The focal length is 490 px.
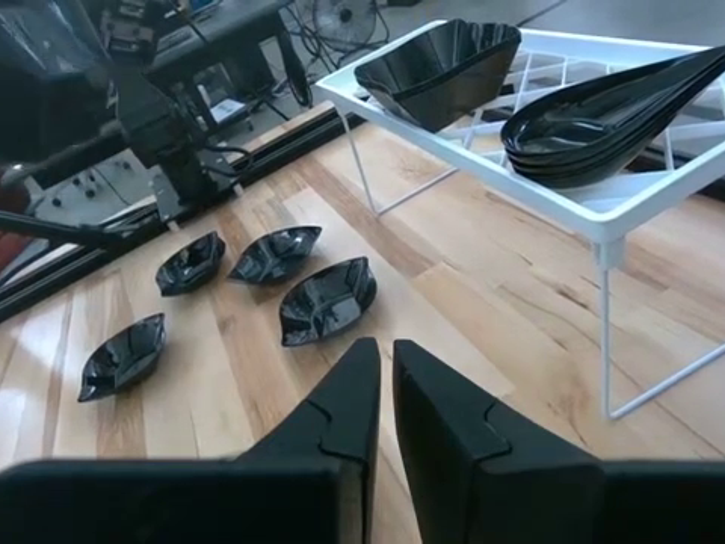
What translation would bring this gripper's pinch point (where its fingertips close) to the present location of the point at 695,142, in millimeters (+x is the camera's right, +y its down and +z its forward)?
(150, -80, 125)

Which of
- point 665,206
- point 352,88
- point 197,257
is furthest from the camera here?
point 197,257

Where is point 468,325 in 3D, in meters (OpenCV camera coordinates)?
(0.078, 0.040, 0.367)

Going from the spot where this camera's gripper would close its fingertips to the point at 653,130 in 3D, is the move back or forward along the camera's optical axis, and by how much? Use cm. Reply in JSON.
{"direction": "forward", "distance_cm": 11.7}

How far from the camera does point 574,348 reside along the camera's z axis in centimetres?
32.7

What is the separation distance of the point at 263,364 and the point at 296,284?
80 mm

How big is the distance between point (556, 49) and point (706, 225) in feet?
0.58

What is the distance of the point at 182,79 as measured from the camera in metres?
1.20

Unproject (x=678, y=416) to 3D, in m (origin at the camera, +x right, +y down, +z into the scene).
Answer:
(0.174, 0.080, 0.277)

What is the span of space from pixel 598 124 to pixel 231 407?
12.55 inches

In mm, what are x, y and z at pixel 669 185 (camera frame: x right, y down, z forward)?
(118, -34, 194)

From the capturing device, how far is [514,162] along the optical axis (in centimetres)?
23.0

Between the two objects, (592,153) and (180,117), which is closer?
(592,153)

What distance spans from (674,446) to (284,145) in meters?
0.65

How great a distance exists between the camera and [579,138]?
227 millimetres

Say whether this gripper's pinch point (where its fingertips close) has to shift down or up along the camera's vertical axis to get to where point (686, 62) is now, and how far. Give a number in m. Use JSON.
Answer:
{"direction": "up", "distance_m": 0.115}

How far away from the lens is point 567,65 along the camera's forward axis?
314mm

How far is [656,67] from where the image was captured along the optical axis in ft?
0.76

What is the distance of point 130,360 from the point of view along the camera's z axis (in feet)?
1.49

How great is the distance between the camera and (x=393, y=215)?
521 mm

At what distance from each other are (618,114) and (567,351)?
0.16 metres

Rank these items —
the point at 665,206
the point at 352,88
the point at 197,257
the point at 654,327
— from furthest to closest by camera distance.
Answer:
the point at 197,257
the point at 352,88
the point at 654,327
the point at 665,206

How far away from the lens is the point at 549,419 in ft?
0.97

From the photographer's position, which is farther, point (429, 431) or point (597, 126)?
point (597, 126)

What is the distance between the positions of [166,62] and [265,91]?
4.949 ft

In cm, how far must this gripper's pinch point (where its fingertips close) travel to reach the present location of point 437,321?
27.5
